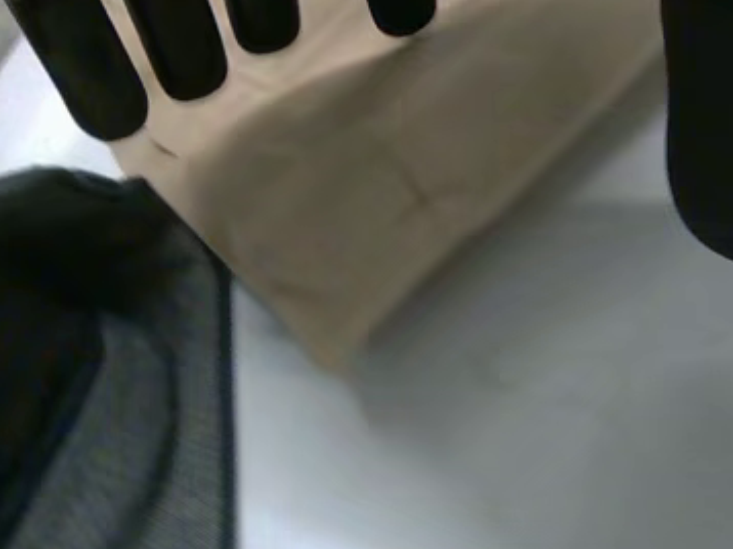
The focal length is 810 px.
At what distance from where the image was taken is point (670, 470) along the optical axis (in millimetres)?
117

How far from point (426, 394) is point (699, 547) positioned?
0.054 metres

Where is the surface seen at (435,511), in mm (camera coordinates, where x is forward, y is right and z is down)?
(136, 11, 39)

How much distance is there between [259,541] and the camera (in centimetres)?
15.6

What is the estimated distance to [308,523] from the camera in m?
0.151

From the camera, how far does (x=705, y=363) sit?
0.398 ft

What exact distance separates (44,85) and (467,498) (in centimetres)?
39.8

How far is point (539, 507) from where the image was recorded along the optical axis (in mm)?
126

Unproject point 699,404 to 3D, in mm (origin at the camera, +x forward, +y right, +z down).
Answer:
(119, 49, 19)

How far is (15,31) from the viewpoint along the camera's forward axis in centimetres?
58.4

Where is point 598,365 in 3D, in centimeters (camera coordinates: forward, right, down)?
(13.2, 3.8, 1.5)

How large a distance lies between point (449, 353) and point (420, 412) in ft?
0.040

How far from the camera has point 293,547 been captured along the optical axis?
0.150 meters

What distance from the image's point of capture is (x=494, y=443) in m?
0.136

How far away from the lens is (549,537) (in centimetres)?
12.2
